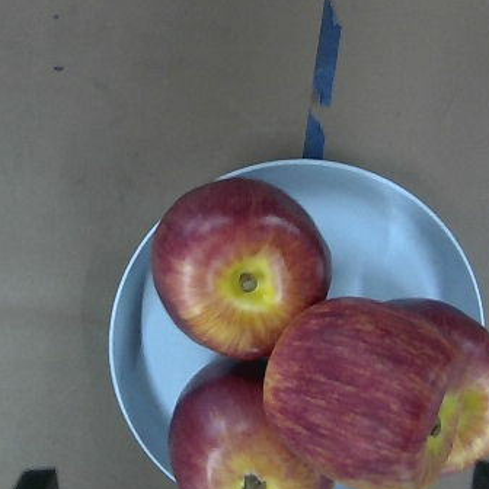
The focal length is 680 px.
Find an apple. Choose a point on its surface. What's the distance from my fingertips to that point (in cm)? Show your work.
Where the fingertips would meet: at (260, 483), depth ≈ 16.0 cm
Apple: at (242, 258), depth ≈ 26.9 cm
Ahead = object depth - fingertip depth = 26.9 - 16.0 = 10.9 cm
Right of the fingertips ≈ 0.1 cm
Down from the fingertips ≈ -5.0 cm
Straight-line distance = sqrt(ahead^2 + right^2 + down^2) = sqrt(10.9^2 + 0.1^2 + (-5.0)^2) = 12.0 cm
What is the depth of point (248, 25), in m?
0.322
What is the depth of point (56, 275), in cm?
34.0
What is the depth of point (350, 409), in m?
0.229
